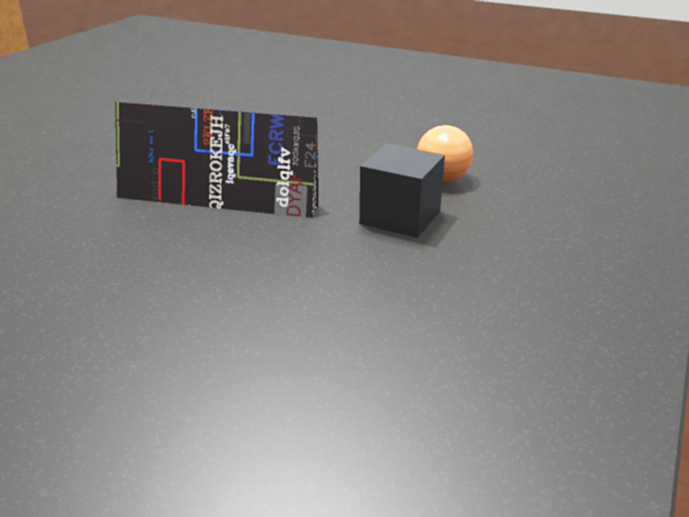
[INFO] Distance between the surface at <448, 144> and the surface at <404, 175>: 75 mm
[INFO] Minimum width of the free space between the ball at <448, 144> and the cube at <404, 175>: 27 mm
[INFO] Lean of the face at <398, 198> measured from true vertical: 0°
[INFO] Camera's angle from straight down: 58°
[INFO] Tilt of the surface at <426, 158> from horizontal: 0°
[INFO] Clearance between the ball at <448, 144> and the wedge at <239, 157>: 78 mm
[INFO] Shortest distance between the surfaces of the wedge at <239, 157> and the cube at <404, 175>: 32 mm
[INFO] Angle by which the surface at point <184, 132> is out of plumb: 17°
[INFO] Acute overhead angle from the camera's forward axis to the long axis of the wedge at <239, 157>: 78°
